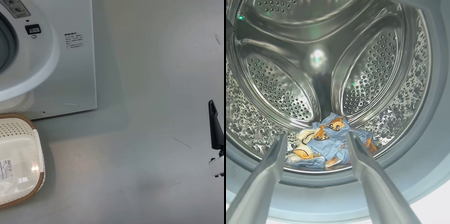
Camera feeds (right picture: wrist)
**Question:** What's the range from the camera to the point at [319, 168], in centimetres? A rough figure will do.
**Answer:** approx. 30 centimetres

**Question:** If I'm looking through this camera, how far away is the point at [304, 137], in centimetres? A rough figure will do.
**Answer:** approx. 34 centimetres

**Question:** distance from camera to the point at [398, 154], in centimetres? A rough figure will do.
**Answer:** approx. 24 centimetres

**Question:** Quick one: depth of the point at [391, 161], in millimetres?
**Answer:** approx. 241 millimetres

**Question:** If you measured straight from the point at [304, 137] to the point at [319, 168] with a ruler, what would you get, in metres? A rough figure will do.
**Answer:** approx. 0.08 metres

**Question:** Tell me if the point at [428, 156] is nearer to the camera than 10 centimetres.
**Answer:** no

